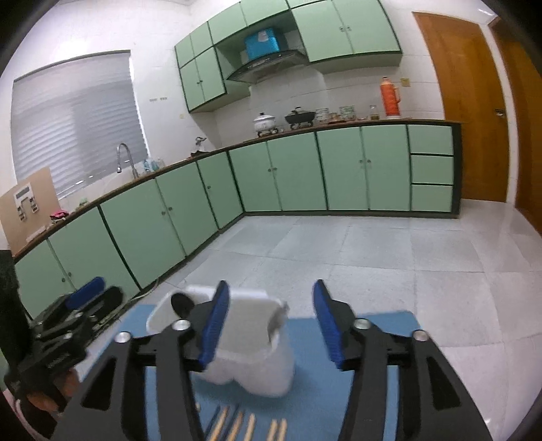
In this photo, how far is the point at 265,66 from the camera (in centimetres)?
148.2

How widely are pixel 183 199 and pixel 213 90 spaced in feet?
4.083

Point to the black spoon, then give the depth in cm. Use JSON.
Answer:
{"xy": [181, 303], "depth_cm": 22.4}

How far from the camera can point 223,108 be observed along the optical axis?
7.494 ft

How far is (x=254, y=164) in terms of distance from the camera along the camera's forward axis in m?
1.895

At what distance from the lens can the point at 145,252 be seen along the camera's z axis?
4.186 feet

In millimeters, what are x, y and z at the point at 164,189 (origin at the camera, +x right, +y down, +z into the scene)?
(-797, -314, 1389)

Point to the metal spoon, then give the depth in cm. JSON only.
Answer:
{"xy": [276, 321], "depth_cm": 16.8}

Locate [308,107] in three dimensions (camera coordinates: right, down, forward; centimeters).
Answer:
(38.1, -127.2, 185.3)

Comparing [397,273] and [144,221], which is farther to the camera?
[144,221]

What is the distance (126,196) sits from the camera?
3.712 feet

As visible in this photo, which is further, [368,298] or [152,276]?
[152,276]

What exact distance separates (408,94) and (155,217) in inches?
94.94

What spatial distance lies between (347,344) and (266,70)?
2.215m

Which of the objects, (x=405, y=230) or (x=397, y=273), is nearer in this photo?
(x=397, y=273)

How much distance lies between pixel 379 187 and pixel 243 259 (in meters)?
1.176

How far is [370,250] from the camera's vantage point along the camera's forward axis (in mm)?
1198

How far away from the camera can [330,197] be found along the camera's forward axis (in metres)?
1.705

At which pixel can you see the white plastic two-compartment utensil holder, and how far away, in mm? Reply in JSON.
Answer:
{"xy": [251, 359], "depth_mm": 141}

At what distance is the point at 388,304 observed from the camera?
0.805m

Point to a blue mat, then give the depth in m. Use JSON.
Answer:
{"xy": [338, 387], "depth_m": 0.188}
